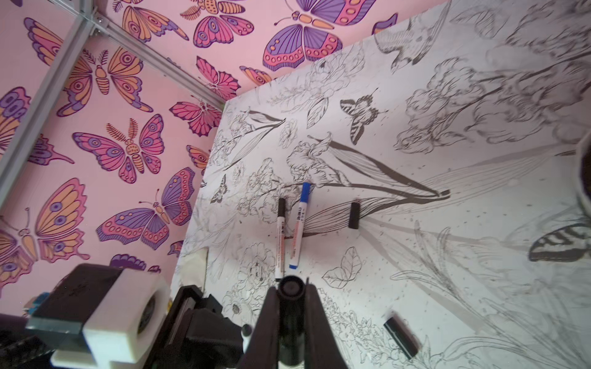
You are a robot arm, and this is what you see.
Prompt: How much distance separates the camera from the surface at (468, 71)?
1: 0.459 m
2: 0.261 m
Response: 2: 0.261 m

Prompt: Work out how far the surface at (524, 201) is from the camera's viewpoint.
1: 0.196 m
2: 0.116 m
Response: 1: 0.196 m

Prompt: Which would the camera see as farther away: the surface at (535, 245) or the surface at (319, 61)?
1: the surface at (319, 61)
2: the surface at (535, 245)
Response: 1: the surface at (319, 61)

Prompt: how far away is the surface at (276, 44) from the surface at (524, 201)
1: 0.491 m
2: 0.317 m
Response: 1: 0.491 m

